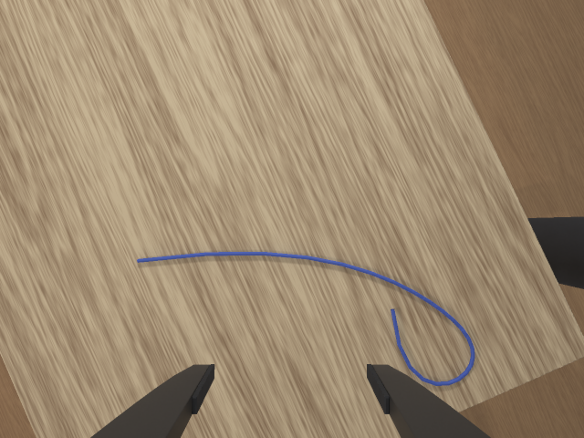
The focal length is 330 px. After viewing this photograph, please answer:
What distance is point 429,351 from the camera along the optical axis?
0.338 metres

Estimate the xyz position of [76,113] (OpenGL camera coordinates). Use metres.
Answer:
(-0.226, 0.110, -0.351)

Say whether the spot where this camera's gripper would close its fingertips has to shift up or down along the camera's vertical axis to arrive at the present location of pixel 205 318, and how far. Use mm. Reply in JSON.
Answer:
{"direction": "down", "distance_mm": 33}

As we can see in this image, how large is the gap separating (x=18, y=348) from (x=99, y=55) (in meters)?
0.317

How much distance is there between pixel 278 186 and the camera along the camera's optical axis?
0.344 meters

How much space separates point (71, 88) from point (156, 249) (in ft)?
0.627

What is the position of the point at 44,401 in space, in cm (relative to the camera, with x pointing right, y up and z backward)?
(-25.7, -18.9, -34.7)

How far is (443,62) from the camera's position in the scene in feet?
1.122

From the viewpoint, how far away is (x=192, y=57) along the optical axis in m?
0.348

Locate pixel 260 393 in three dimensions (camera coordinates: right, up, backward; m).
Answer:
(-0.032, -0.178, -0.341)

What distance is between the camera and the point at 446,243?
339 millimetres

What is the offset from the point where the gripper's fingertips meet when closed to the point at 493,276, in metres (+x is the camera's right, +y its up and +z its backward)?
(0.204, 0.011, -0.184)

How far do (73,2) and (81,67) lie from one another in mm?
70

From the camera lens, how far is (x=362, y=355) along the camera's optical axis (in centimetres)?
34.0

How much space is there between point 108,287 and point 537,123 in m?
1.344

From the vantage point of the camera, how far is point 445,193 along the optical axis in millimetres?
340

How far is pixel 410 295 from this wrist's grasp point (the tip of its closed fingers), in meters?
0.222

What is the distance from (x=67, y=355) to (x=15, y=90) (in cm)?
28.3

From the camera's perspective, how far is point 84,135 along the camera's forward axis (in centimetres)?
35.0

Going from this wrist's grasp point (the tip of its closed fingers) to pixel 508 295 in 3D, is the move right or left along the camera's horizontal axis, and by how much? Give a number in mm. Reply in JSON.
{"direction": "right", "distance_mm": 219}

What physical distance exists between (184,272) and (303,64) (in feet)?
0.811

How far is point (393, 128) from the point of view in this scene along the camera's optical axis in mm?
342
